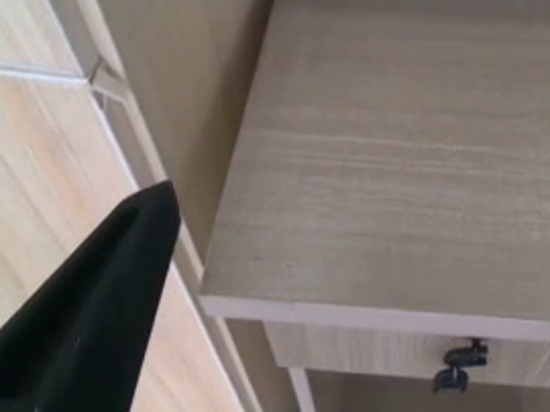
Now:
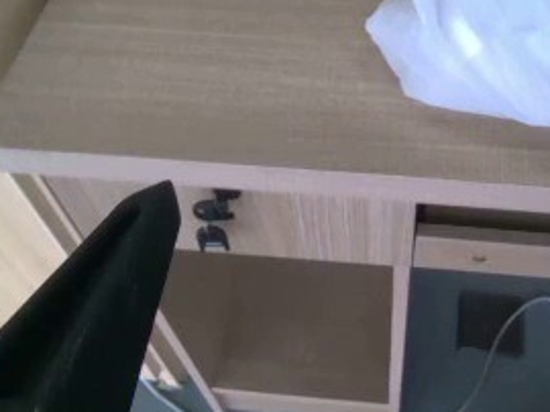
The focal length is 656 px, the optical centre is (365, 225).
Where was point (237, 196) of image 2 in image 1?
[490, 345]
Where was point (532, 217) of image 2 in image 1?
out of view
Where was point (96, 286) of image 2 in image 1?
on the gripper
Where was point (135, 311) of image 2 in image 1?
on the gripper
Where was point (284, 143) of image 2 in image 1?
out of view
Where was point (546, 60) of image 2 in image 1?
out of view
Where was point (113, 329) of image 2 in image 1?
on the gripper
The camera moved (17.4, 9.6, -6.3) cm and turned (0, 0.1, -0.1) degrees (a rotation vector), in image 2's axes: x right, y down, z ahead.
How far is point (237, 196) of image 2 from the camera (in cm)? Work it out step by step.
Same point in image 1: (490, 345)
Lens distortion: small
Without the rotation = (490, 345) rotated by (0, -0.1, 0.1) degrees = (489, 345)
Disparity in x = 489 − 237 = 252 px
Pixels from centre = 489 − 365 = 124 px
Depth = (focal length × move right − pixels from centre × move ahead) ÷ disparity = (656 × 17.4 − 124 × (-6.3)) ÷ 252 = (11414.4 − (-781.2)) ÷ 252 = 12195.6 ÷ 252 = 48.4 cm
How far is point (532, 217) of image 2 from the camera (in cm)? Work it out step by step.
Same point in image 1: out of view, so can't triangulate
Estimated depth ≈ 52.0 cm
